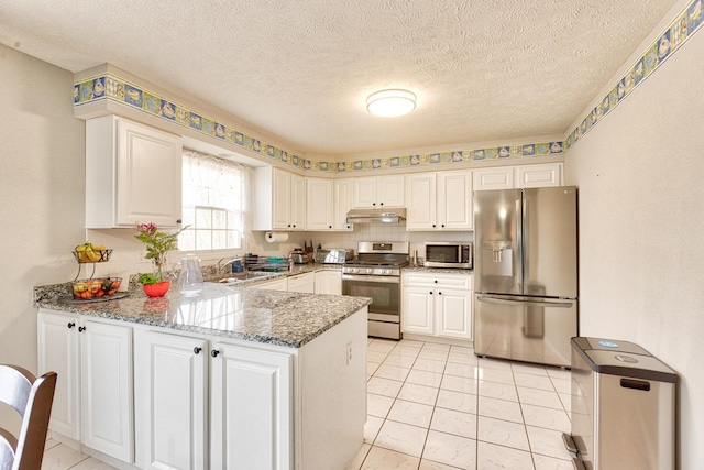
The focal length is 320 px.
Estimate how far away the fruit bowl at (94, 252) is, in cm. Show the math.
Edges: (72, 252), (112, 251)
Actual size ≈ 26.1 cm
Apparent size = √((112 - 72)² + (252 - 251)²) = 40 px
Distance from the camera = focal length × actual size / apparent size = 320 × 26.1 / 40 = 208.8 cm
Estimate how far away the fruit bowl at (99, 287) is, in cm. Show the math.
Edges: (71, 291), (120, 286)
Actual size ≈ 31.1 cm
Apparent size = √((120 - 71)² + (291 - 286)²) = 49 px
Distance from the camera = focal length × actual size / apparent size = 320 × 31.1 / 49 = 203.1 cm
